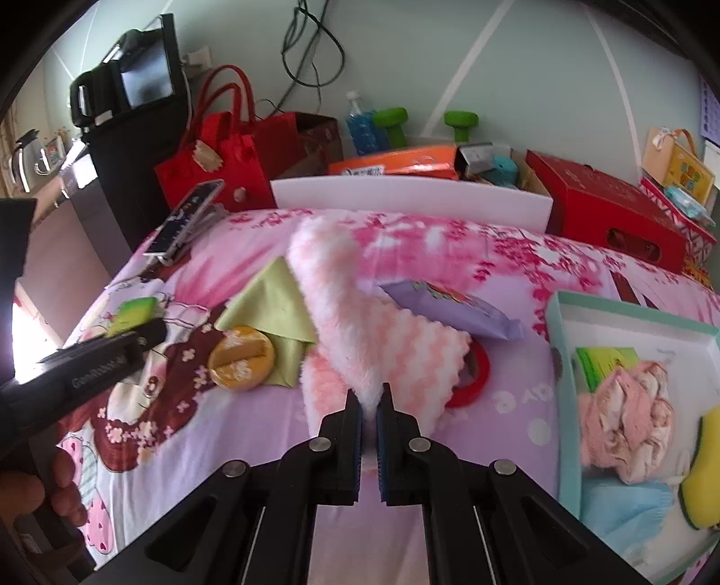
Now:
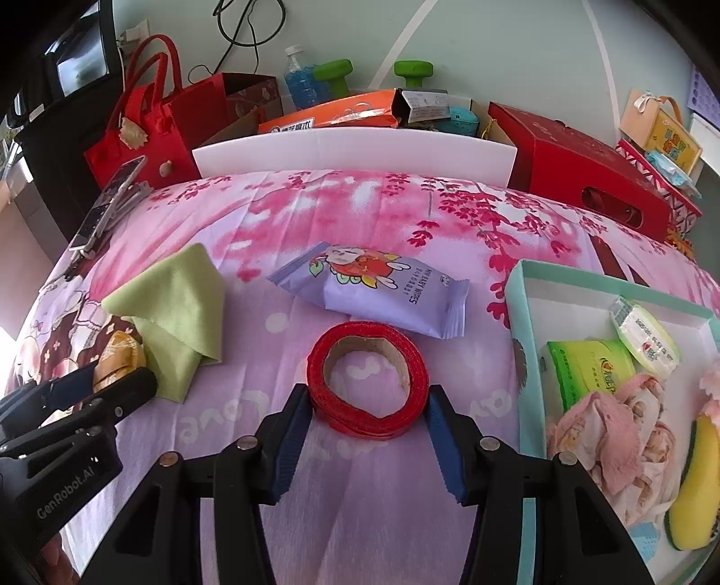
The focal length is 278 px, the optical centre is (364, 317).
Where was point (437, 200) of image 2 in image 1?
[491, 244]
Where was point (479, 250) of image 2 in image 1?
[525, 285]
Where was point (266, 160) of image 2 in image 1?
[343, 199]
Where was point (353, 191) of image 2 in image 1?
[425, 234]
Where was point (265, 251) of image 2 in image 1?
[361, 277]
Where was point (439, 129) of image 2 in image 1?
[489, 181]
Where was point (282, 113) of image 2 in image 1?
[344, 154]
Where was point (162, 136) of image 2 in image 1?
[239, 164]
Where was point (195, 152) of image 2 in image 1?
[273, 183]
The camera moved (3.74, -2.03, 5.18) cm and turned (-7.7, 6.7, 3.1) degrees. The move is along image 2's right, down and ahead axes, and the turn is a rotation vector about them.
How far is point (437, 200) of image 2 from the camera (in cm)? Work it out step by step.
In image 1: (491, 244)
Lens distortion: too large to triangulate
Depth by eye ≈ 21.7 cm
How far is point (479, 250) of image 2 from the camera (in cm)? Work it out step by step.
In image 1: (525, 285)
Lens distortion: too large to triangulate
Depth by eye ≈ 18.1 cm
